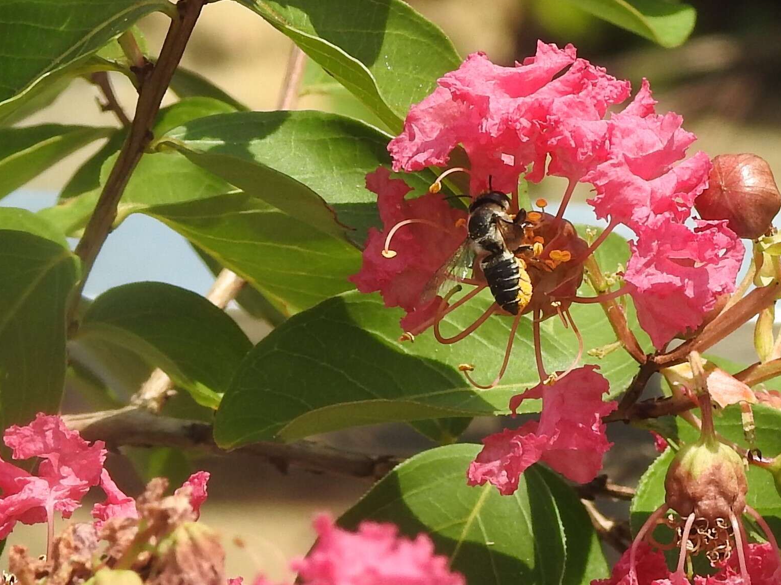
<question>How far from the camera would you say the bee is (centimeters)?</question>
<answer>17.7 cm</answer>
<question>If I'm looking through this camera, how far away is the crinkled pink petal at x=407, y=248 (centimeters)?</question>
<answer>18.0 cm</answer>
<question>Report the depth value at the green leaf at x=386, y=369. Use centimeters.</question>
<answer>18.5 cm</answer>
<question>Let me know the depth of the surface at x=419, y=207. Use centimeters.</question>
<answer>18.1 cm</answer>
